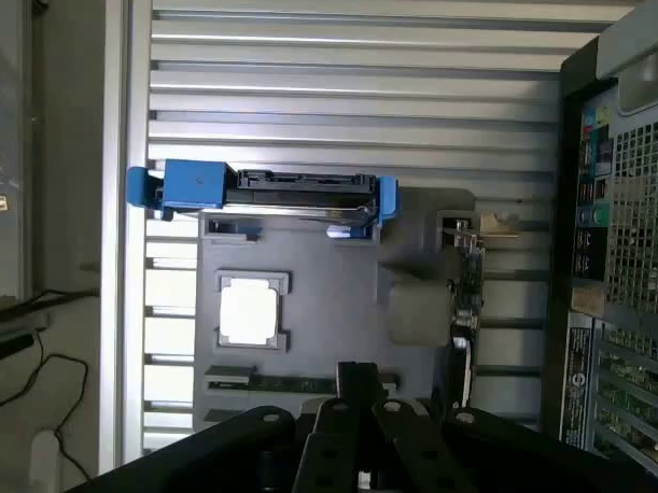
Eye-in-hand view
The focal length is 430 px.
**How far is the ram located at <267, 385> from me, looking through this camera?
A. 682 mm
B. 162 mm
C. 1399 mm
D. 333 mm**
D. 333 mm

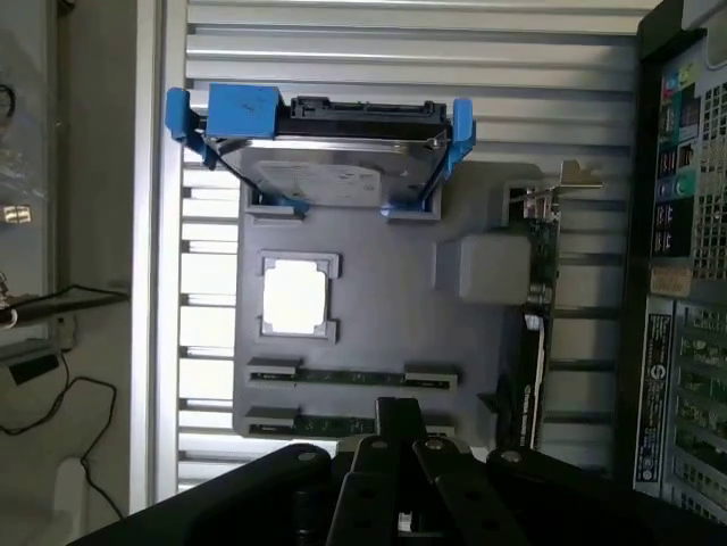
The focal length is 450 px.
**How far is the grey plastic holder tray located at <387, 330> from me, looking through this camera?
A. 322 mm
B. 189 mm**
A. 322 mm

